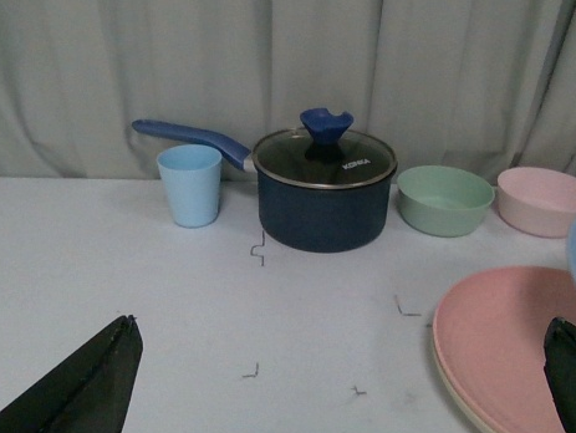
Q1. How far are the spot at pixel (541, 14) and the spot at pixel (432, 41) from each other in m?
A1. Approximately 0.124 m.

Q2. Is the spot at pixel (562, 65) or the spot at pixel (264, 335) the nearer one?
A2. The spot at pixel (264, 335) is closer.

Q3. depth of the spot at pixel (26, 57)
Give it in m.
A3. That's 0.604 m.

Q4. The spot at pixel (26, 57) and the spot at pixel (59, 173): distance in m?
A4. Around 0.171 m.

Q5. Let me know whether the spot at pixel (36, 6) is farther from the camera than 1 m. Write 1 for yes and 0 for no.
A5. 0

Q6. With the spot at pixel (432, 41) as zero, what's the depth of the spot at pixel (59, 173) in m?
A6. 0.131 m behind.

